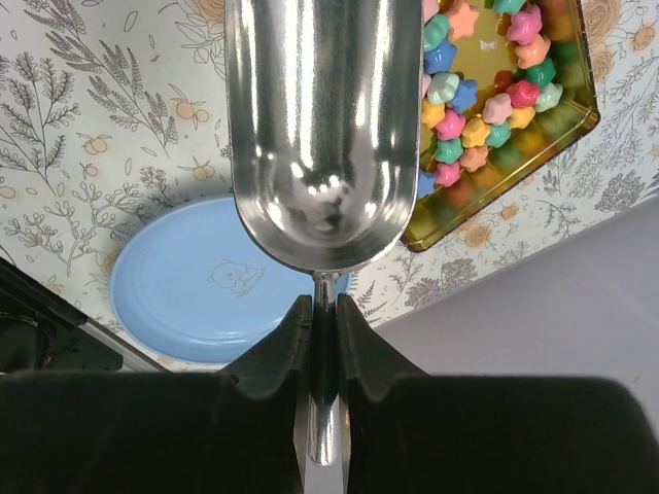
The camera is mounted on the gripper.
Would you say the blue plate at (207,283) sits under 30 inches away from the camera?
yes

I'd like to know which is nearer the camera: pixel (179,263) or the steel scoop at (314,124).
steel scoop at (314,124)

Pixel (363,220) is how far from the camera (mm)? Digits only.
126

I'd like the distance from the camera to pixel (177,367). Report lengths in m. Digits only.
0.43

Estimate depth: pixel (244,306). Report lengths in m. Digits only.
0.39

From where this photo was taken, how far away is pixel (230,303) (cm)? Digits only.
38

